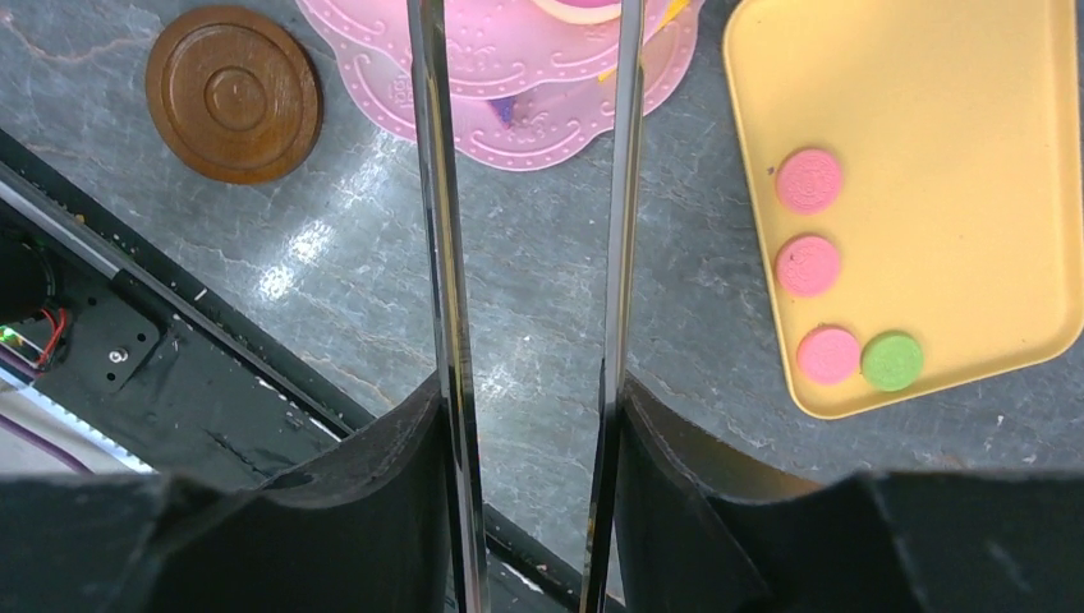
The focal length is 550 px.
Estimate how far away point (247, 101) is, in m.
0.356
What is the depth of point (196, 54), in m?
0.347
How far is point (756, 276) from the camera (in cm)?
40.0
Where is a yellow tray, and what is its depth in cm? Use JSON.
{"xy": [923, 86], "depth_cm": 36.6}
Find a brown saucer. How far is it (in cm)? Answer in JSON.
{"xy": [232, 82], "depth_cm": 35.3}
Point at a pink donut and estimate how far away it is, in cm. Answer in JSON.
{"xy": [811, 173], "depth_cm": 37.5}
